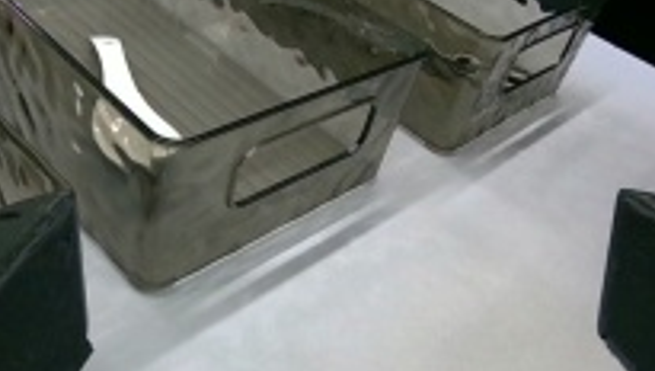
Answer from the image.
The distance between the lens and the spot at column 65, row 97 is 25.5 cm.
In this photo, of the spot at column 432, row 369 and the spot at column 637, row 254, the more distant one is the spot at column 432, row 369.
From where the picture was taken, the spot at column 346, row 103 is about 28.5 cm away.
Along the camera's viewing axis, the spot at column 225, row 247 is 28.8 cm out.
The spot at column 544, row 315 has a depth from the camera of 31.9 cm.
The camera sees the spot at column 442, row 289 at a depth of 31.4 cm.
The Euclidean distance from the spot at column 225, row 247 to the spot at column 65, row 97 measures 8.8 cm.
